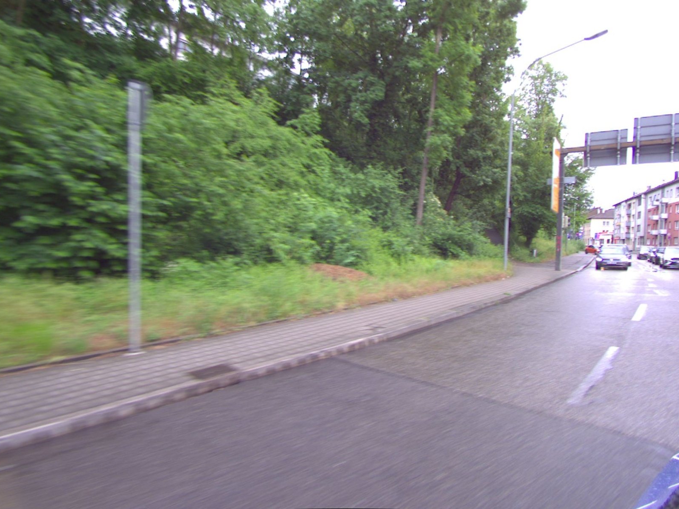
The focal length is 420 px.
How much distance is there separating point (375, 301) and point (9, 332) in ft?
20.9

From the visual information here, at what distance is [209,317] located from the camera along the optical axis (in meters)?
6.38

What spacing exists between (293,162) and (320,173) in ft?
5.44

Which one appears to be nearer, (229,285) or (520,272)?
(229,285)

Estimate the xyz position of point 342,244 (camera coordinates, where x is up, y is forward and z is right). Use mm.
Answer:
(318, 13139, 110)

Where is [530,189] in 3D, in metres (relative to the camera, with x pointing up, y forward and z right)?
(4.86, 32.59, 14.92)

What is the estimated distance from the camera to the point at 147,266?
8799 mm

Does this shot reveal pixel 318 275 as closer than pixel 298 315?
No

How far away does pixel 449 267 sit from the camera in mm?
14888

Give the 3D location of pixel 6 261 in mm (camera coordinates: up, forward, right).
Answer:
(-105, 6812, -5293)

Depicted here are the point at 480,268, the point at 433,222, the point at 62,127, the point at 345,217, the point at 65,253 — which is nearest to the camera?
the point at 65,253

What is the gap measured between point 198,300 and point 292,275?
8.95 feet

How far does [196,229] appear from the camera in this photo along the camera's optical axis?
33.6 feet

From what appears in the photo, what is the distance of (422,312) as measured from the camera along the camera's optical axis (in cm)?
857

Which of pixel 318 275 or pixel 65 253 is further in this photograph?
pixel 318 275

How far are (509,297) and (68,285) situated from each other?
1041 centimetres

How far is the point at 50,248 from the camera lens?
271 inches

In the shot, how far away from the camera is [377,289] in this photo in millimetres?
10154

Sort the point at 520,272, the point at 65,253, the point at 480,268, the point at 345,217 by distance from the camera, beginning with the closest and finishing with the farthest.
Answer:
1. the point at 65,253
2. the point at 480,268
3. the point at 345,217
4. the point at 520,272

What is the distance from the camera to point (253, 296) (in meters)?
7.90

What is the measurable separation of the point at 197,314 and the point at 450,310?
5114 millimetres

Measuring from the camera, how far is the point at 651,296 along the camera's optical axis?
39.9ft

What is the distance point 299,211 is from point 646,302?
32.6ft
